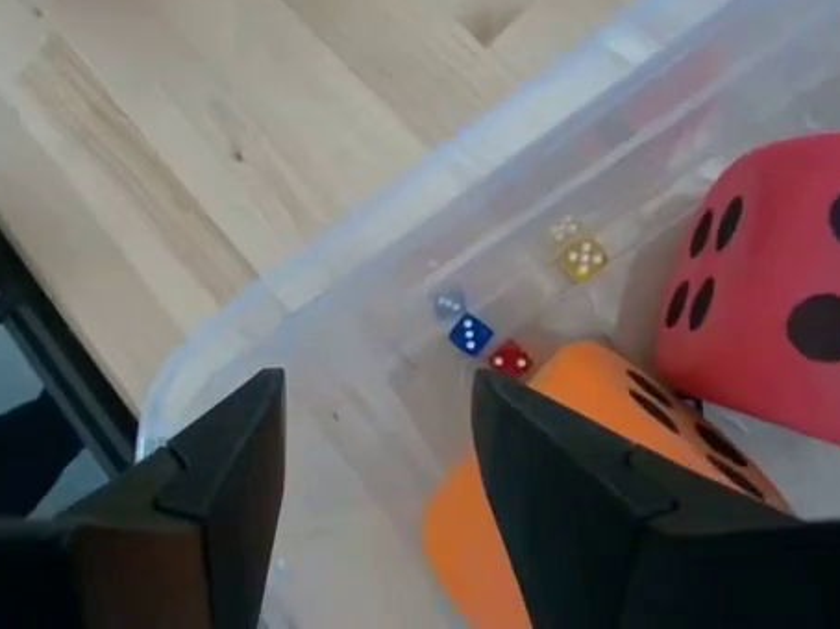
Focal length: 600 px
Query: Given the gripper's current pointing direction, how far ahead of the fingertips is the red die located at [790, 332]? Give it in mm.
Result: For the fingertips to be even with the red die located at [790, 332], the arm must advance 43 mm.
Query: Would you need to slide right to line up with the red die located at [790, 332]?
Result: Yes
